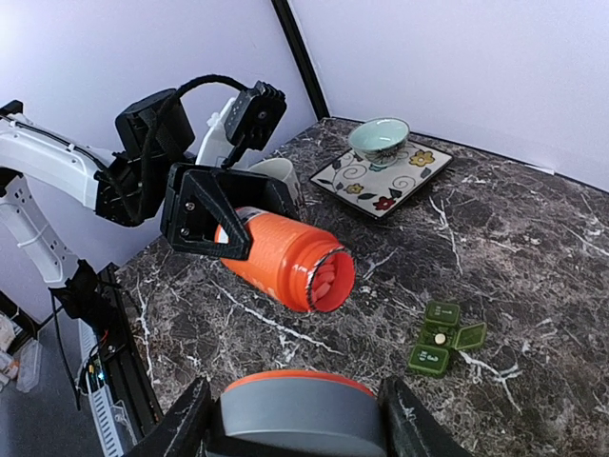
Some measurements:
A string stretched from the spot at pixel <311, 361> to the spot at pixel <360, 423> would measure 13.0 inches.
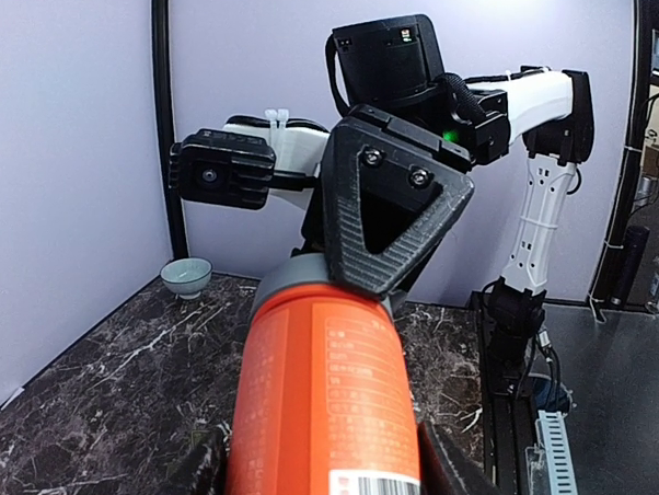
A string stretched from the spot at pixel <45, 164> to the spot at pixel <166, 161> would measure 13.3 inches.
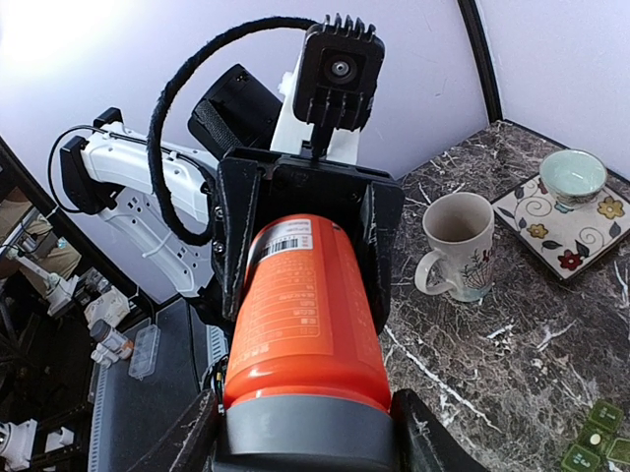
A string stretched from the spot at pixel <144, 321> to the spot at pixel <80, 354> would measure 90.4 inches.
